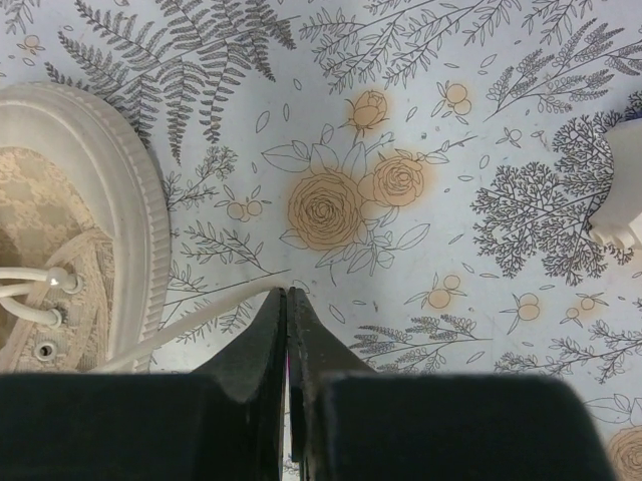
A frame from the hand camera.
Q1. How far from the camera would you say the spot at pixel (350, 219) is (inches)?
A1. 9.3

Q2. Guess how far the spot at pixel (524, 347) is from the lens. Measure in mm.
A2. 242

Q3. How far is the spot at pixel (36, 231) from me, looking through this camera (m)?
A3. 0.203

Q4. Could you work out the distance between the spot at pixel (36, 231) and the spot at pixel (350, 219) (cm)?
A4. 15.9

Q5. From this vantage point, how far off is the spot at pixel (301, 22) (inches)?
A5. 8.8

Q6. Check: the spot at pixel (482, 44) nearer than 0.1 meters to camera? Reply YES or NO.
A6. NO

